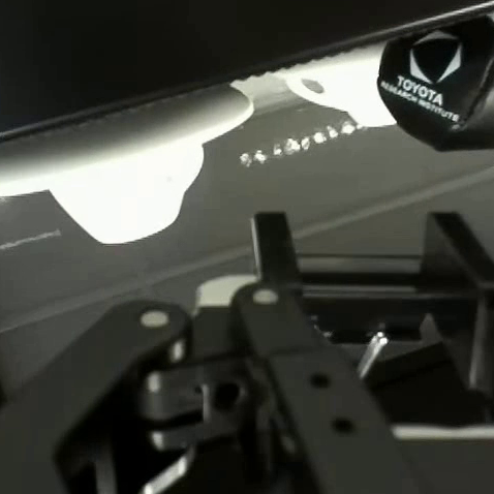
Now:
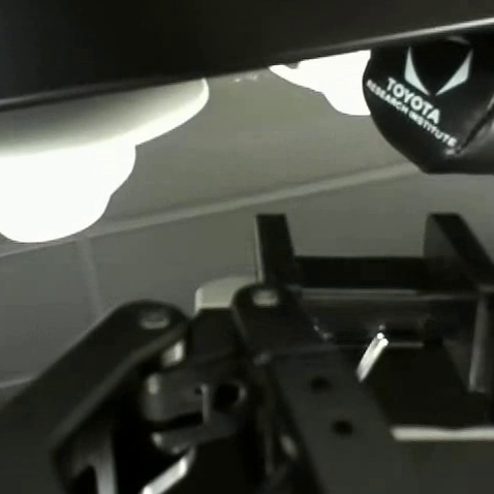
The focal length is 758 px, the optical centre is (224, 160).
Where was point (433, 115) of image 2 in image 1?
[437, 99]
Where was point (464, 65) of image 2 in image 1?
[456, 56]
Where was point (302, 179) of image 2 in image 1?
[338, 212]
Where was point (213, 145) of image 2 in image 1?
[254, 188]
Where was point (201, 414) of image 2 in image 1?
on the gripper
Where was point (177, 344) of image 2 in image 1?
on the gripper
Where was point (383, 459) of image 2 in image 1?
on the gripper
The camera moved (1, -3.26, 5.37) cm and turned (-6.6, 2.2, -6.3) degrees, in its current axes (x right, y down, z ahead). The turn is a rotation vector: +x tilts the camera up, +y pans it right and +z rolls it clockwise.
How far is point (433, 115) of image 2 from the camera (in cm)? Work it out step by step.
In image 1: (437, 99)
Lens distortion: small
Corrected for the turn = (437, 99) rotated by (6.6, -2.2, 6.3) degrees = (419, 34)
Shift in y = 34 − 115 = -81 px
Pixels from centre = 34 − 160 = -126 px
Depth = (focal length × move down − pixels from centre × move ahead) ÷ shift = (758 × (-3.26) − (-126) × 5.37) ÷ (-81) = (-2471.08 − (-676.62)) ÷ (-81) = -1794.46 ÷ (-81) = 22.2 cm
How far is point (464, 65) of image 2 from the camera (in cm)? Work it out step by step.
In image 1: (456, 56)
Lens distortion: small
Corrected for the turn = (456, 56) rotated by (6.6, -2.2, 6.3) degrees = (444, -8)
Shift in y = -8 − 65 = -73 px
Pixels from centre = -8 − 160 = -168 px
Depth = (focal length × move down − pixels from centre × move ahead) ÷ shift = (758 × (-3.26) − (-168) × 5.37) ÷ (-73) = (-2471.08 − (-902.16)) ÷ (-73) = -1568.92 ÷ (-73) = 21.5 cm
